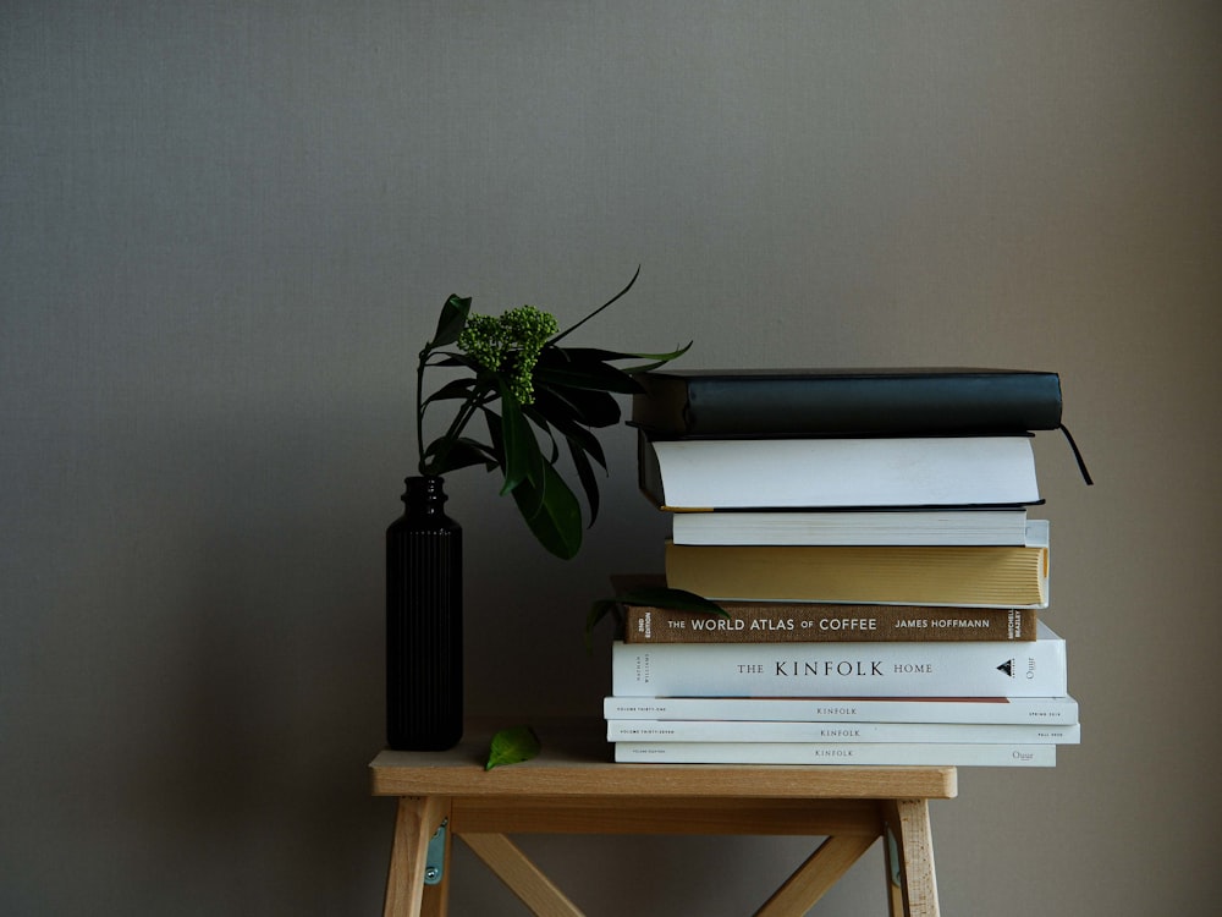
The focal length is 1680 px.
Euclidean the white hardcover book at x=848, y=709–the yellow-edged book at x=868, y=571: 9cm
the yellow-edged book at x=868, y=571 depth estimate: 104cm
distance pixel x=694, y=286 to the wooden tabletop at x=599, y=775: 40cm
